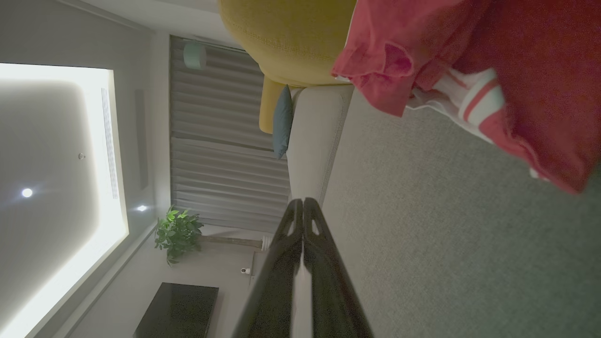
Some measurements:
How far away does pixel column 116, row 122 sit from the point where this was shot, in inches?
108.1 in

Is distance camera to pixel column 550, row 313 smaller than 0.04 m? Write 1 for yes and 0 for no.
0

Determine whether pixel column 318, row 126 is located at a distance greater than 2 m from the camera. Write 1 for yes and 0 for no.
0

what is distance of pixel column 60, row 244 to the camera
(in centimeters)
223.0 cm

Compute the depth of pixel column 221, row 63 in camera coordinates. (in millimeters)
3363 mm

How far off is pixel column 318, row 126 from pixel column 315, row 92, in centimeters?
32.4 cm

